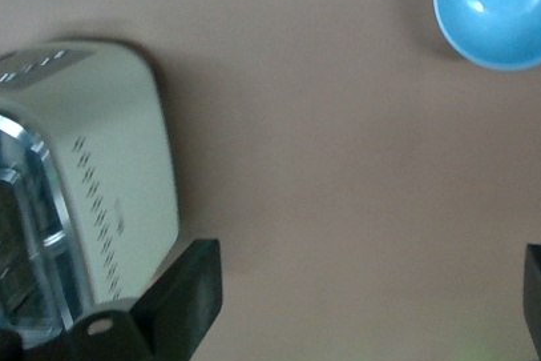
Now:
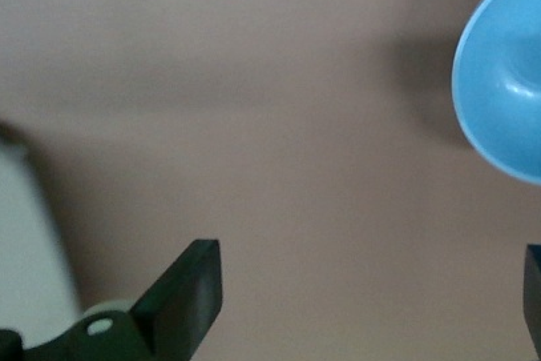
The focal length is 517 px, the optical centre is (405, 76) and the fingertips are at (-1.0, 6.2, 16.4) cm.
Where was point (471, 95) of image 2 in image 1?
[446, 10]
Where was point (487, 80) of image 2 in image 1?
[456, 0]
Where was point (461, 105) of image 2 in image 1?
[440, 16]
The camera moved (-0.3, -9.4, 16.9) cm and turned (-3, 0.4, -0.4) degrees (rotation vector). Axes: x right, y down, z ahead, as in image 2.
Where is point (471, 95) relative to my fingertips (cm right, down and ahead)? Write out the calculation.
Same point in image 1: (446, 10)
Lens distortion: small
Without the rotation = (446, 10) rotated by (3, -0.4, 0.4) degrees = (443, -17)
Shift in y = -17 - 95 = -112 px
Pixels from centre = -17 - 76 = -93 px
Depth = (focal length * move down - pixels from centre * move ahead) / shift = (517 * (-9.4) - (-93) * 16.9) / (-112) = (-4859.8 - (-1571.7)) / (-112) = -3288.1 / (-112) = 29.4 cm
Right of the camera = (x - centre x) * depth / focal length = (471 - 405) * 29.4 / 517 = 3.8 cm
Down from the camera = (y - centre y) * depth / focal length = (95 - 76) * 29.4 / 517 = 1.1 cm
From the fingertips = (right, down, depth) - fingertips = (3.8, 1.1, 29.4) - (-1.0, 6.2, 16.4) = (4.8, -5.1, 13.0) cm
Between the fingers? no
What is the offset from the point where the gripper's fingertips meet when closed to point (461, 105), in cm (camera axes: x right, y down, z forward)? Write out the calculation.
Same point in image 1: (440, 16)
Lens distortion: small
Without the rotation = (440, 16) rotated by (3, -0.4, 0.4) degrees = (437, -11)
Shift in y = -11 - 105 = -116 px
Pixels from centre = -11 - 76 = -87 px
Depth = (focal length * move down - pixels from centre * move ahead) / shift = (517 * (-9.4) - (-87) * 16.9) / (-116) = (-4859.8 - (-1470.3)) / (-116) = -3389.5 / (-116) = 29.2 cm
Right of the camera = (x - centre x) * depth / focal length = (461 - 405) * 29.2 / 517 = 3.2 cm
Down from the camera = (y - centre y) * depth / focal length = (105 - 76) * 29.2 / 517 = 1.6 cm
From the fingertips = (right, down, depth) - fingertips = (3.2, 1.6, 29.2) - (-1.0, 6.2, 16.4) = (4.2, -4.6, 12.8) cm
Between the fingers? no
